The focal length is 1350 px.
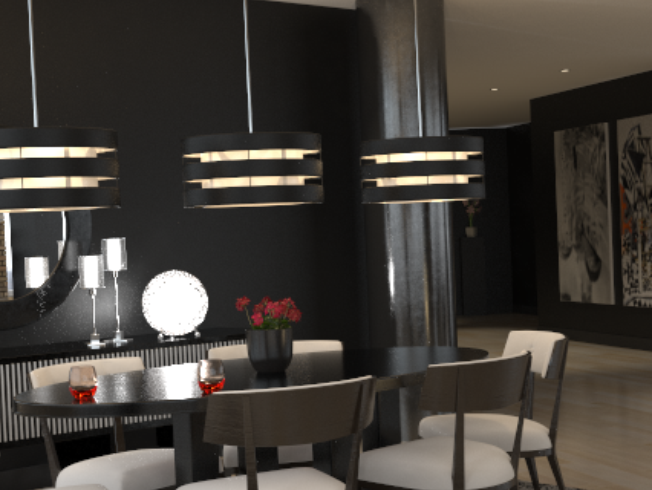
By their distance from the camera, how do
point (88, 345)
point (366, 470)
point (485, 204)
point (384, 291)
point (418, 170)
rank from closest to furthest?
point (366, 470)
point (418, 170)
point (88, 345)
point (384, 291)
point (485, 204)

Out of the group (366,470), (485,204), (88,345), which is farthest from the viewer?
(485,204)

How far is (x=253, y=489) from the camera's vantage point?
14.4ft

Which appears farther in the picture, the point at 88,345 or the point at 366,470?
the point at 88,345

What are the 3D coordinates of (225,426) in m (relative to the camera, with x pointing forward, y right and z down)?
(4.37, -0.32, 0.59)

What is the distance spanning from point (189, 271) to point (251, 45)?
1445 mm

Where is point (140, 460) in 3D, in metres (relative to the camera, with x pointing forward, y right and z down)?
(5.30, -0.72, 0.84)

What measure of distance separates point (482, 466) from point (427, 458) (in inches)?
8.3

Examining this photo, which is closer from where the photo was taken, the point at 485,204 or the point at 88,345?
the point at 88,345

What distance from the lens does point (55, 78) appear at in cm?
742

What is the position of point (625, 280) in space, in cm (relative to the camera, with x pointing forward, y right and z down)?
(1347, 302, 36)

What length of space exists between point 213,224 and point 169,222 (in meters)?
0.31

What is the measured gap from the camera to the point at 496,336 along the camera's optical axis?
15.8 metres

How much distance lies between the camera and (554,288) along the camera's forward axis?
49.4 ft

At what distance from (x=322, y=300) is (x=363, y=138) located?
106cm

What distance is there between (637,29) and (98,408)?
6808 millimetres

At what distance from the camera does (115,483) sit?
5105mm

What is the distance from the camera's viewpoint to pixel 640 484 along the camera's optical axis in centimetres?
653

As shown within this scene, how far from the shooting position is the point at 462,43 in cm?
1060

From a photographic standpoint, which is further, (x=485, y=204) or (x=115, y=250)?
(x=485, y=204)

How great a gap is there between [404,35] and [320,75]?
0.67 meters

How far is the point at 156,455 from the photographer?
539cm

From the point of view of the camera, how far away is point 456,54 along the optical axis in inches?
443
